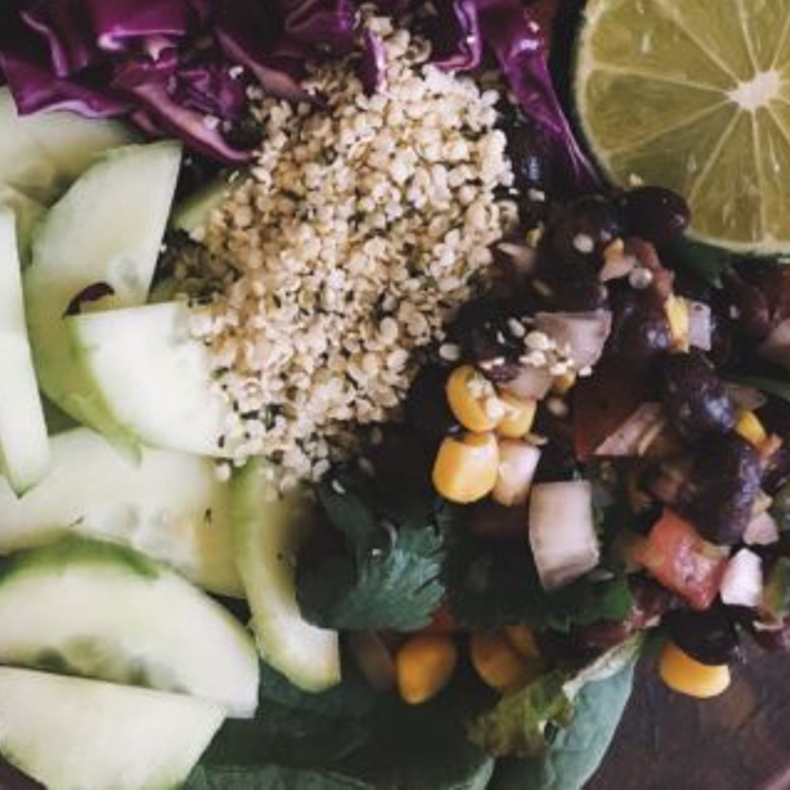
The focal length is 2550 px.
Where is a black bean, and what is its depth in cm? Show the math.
Location: (721, 488)
Opposite edges: (714, 540), (729, 433)
Size in the image = √((729 - 714)² + (540 - 433)²) = 108 px
True size ≈ 1.4 cm
Distance from the camera = focal length · true size / size in the image = 2550 · 1.4 / 108 = 33.1 cm
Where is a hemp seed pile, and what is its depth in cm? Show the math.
Location: (346, 252)
Opposite edges: (242, 460), (426, 43)
Size in the image = √((426 - 242)² + (460 - 43)²) = 456 px
True size ≈ 6.1 cm
Distance from the camera = focal length · true size / size in the image = 2550 · 6.1 / 456 = 34.1 cm
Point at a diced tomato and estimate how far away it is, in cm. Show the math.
Location: (681, 560)
Opposite edges: (652, 530), (716, 594)
Size in the image = √((716 - 652)² + (594 - 530)²) = 91 px
True size ≈ 1.2 cm
Distance from the camera = focal length · true size / size in the image = 2550 · 1.2 / 91 = 33.6 cm
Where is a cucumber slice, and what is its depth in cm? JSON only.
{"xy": [110, 624], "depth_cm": 34.4}
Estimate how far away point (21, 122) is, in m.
0.350
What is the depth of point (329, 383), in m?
0.341
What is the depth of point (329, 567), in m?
0.341
